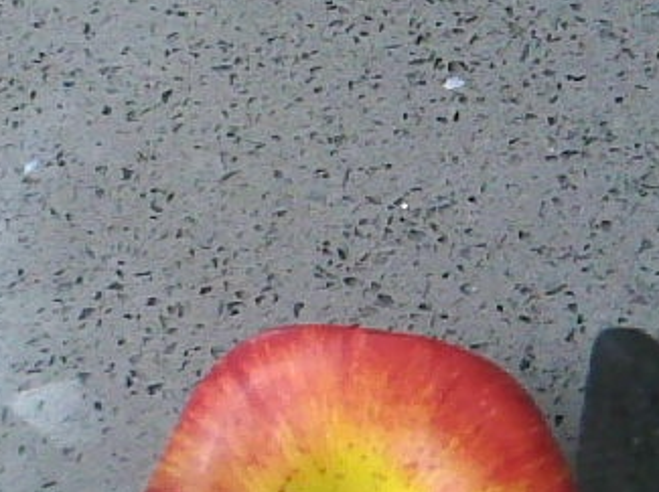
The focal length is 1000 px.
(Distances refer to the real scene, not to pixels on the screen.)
The direct distance between the spot at (311,367) and the spot at (132,158) works out to 96 millimeters.
The spot at (274,33) lies at roughly 237 millimeters from the camera.
As the crow flies, the spot at (274,33) to the spot at (268,296) is 65 millimeters.
